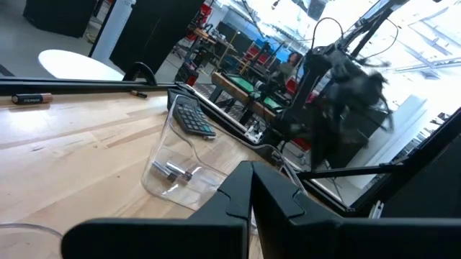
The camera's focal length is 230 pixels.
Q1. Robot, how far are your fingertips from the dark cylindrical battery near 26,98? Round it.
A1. ~15 inches.

